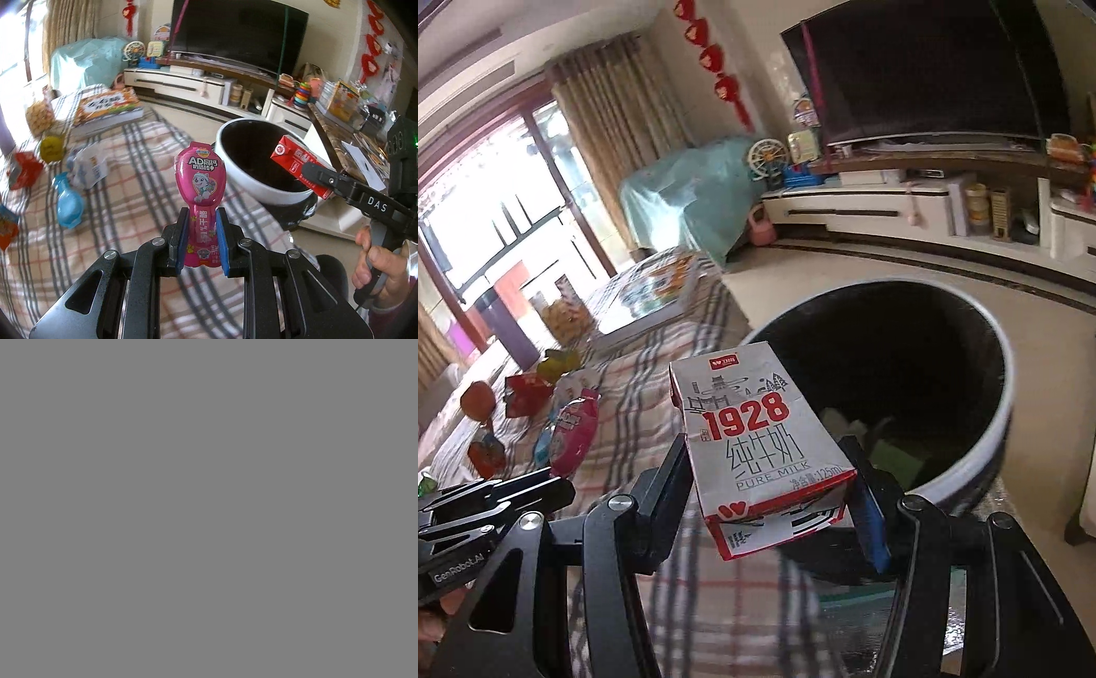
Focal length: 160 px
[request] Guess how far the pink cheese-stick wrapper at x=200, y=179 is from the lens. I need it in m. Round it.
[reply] It's 0.12 m away.
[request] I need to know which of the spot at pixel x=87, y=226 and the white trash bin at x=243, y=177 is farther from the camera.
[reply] The farther one is the white trash bin at x=243, y=177.
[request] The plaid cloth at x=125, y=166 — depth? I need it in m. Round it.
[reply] Maybe 0.21 m.
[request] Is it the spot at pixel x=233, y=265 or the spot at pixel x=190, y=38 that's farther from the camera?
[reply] The spot at pixel x=190, y=38 is further away.
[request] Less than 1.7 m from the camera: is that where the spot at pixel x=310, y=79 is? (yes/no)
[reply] Yes.
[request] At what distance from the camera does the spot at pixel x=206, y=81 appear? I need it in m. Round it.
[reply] Estimated at 1.22 m.
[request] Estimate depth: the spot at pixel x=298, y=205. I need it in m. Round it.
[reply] Estimated at 0.20 m.
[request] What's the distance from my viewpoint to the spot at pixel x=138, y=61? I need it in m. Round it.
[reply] Somewhere near 1.40 m.
